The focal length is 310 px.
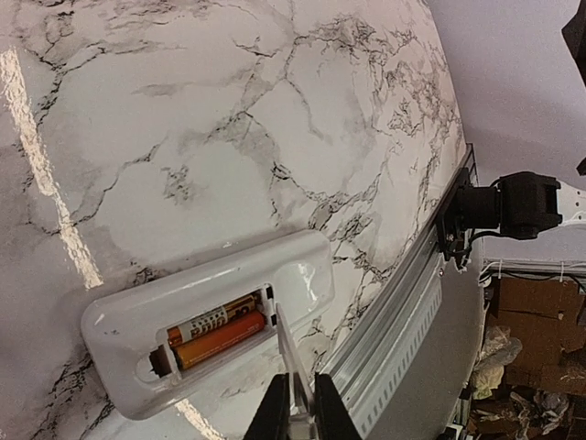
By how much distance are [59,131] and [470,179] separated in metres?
0.556

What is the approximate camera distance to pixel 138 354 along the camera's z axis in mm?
90

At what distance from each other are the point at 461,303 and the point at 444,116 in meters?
0.314

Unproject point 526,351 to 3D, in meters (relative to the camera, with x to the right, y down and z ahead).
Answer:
(1.843, 1.012, 1.903)

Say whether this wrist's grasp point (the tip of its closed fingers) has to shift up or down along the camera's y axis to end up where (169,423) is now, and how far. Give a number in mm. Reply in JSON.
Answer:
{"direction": "down", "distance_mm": 38}

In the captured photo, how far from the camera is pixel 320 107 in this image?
7.51 inches

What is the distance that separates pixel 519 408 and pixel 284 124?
3453mm

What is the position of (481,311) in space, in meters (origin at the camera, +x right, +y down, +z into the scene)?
(0.452, 0.209, 0.658)

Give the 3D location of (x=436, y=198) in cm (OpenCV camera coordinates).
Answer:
(17.3, -3.5, 36.2)

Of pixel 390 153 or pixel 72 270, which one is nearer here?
pixel 72 270

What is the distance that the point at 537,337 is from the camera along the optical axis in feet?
5.846

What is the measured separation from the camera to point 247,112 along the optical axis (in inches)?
5.84

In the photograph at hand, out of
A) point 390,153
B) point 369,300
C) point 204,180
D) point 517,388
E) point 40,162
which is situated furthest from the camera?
point 517,388

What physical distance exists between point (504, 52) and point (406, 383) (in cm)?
56.4

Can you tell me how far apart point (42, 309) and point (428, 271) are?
0.354m

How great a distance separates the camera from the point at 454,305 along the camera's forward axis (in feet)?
1.444

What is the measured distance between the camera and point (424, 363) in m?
0.347

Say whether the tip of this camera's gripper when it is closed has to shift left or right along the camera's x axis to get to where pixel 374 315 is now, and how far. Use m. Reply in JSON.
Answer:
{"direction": "right", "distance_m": 0.062}

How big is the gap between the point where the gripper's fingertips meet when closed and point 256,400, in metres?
0.078

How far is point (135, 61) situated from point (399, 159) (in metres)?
0.240

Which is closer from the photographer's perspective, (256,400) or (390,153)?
(256,400)

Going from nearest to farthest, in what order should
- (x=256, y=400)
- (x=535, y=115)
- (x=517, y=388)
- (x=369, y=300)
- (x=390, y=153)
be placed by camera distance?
(x=256, y=400), (x=369, y=300), (x=390, y=153), (x=535, y=115), (x=517, y=388)

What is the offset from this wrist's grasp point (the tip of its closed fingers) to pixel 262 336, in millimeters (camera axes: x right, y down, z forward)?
(-17, -5, 37)

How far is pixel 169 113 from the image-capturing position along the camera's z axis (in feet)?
0.386

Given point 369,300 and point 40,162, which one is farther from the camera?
point 369,300

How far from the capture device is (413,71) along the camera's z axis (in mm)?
324

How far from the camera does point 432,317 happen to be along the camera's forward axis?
0.355 metres
